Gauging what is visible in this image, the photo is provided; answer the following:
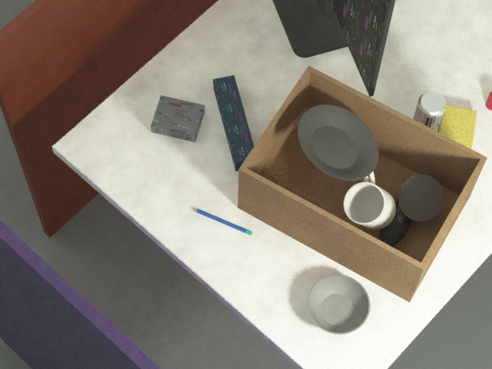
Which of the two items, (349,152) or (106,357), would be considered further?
(349,152)

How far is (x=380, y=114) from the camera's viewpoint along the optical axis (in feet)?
7.255

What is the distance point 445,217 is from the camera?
227.7cm

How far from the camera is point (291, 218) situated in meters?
2.181

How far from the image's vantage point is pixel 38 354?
249.1 cm

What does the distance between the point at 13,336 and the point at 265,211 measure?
0.733 meters

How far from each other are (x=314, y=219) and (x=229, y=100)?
14.04 inches

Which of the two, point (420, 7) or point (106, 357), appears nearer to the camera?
point (106, 357)

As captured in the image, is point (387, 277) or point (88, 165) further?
point (88, 165)

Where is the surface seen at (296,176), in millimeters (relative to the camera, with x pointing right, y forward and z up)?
(100, 2311, 16)

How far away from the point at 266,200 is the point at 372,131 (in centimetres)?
27.0

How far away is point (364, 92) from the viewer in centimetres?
240.1

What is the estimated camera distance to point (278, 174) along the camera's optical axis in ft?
7.587

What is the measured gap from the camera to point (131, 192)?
2.292 m

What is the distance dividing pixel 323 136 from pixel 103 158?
0.453m

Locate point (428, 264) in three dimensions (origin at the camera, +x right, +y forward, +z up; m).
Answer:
(0.333, 2.119, -0.145)

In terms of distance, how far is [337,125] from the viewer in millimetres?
2213
